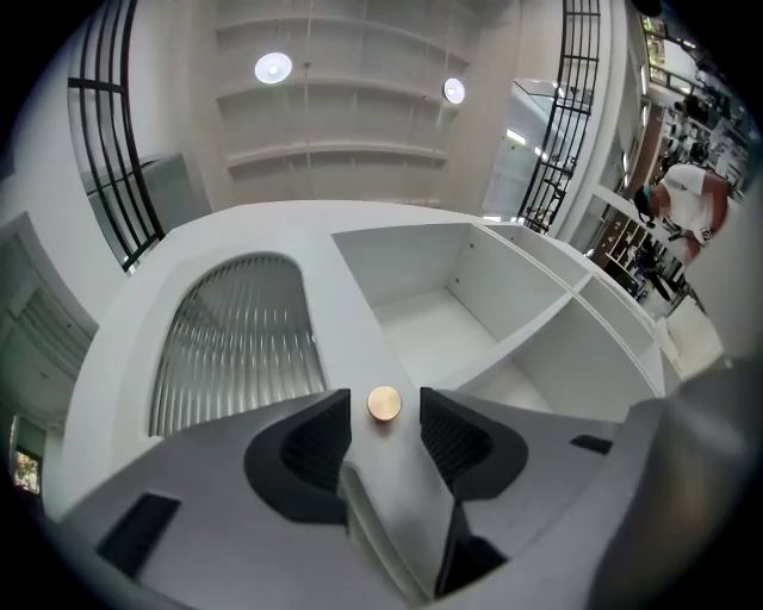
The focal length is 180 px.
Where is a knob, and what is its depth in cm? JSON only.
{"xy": [385, 403], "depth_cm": 9.9}
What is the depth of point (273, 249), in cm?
24.8
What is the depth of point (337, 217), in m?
1.016
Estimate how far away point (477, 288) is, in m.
0.504
